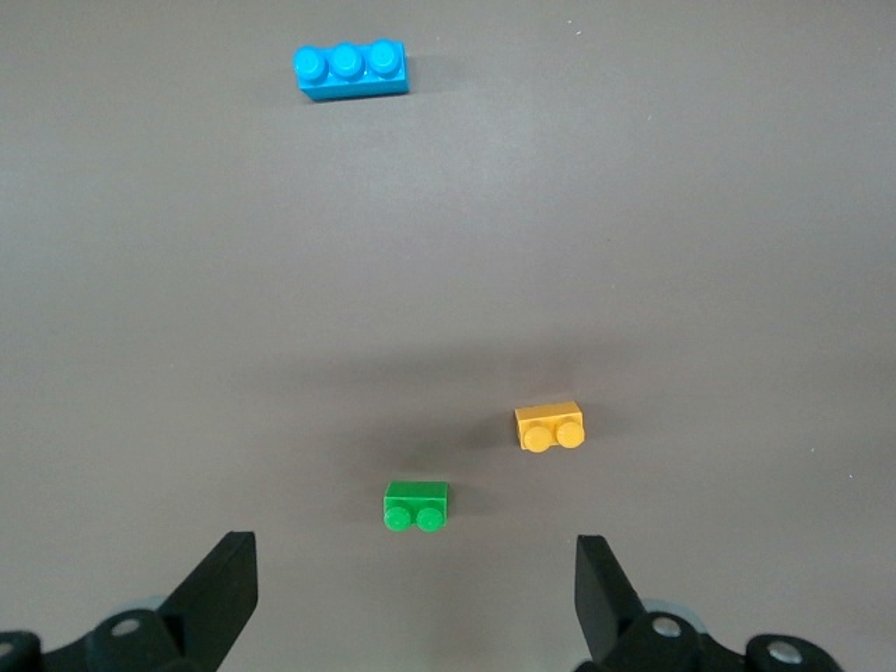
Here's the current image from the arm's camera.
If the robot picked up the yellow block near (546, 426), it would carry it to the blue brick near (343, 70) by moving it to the left in the frame.
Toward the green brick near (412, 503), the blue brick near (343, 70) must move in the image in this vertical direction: down.
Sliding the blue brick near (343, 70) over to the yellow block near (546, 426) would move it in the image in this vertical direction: down.
